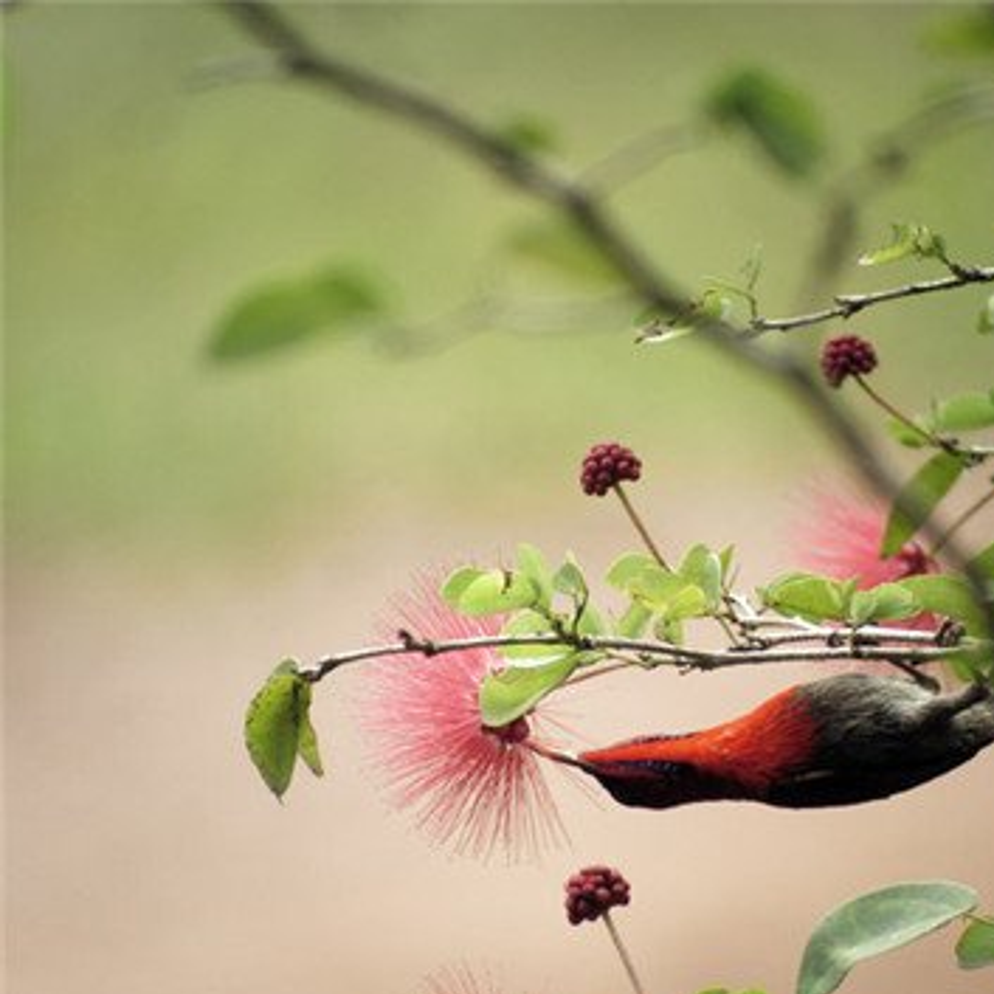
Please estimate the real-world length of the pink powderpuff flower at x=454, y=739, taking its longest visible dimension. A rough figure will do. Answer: 2 in
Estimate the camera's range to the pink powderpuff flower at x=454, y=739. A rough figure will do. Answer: 23 in
